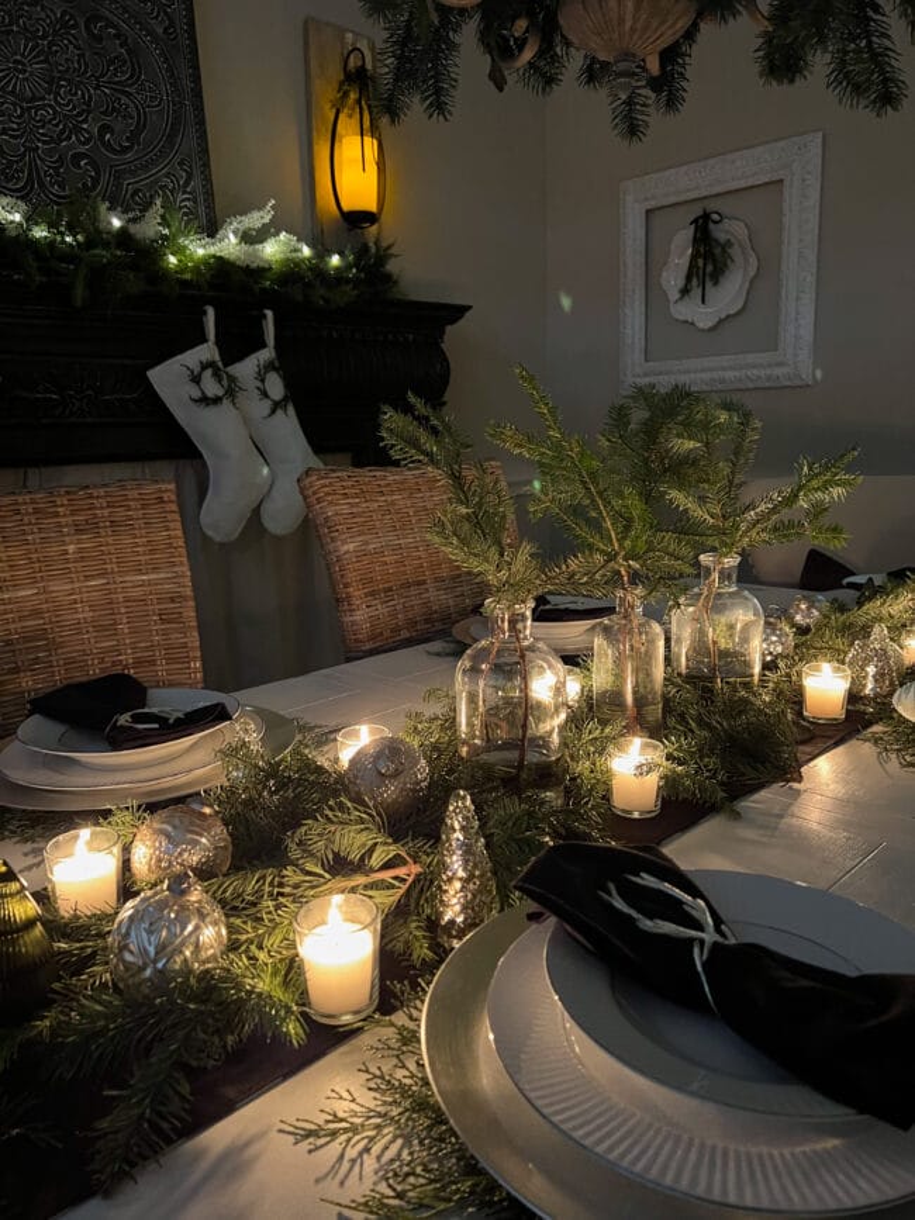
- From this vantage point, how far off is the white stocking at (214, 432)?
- approximately 2588 millimetres
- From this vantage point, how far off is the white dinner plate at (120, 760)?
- approximately 1082 millimetres
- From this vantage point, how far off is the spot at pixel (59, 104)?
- approximately 2463 millimetres
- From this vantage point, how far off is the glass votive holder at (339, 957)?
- approximately 762 millimetres
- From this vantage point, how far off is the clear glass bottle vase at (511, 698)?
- approximately 1083 millimetres
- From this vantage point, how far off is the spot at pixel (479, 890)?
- approximately 839 millimetres
